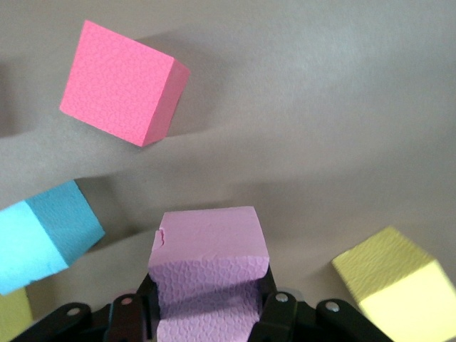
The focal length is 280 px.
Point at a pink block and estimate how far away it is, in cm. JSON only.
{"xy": [125, 85], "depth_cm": 17.3}
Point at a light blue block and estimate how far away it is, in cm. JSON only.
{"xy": [48, 229], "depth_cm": 20.1}
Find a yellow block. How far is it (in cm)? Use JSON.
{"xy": [401, 288], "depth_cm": 19.3}
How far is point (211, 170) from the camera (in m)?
0.242
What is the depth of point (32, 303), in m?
0.279
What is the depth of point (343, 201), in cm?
24.3
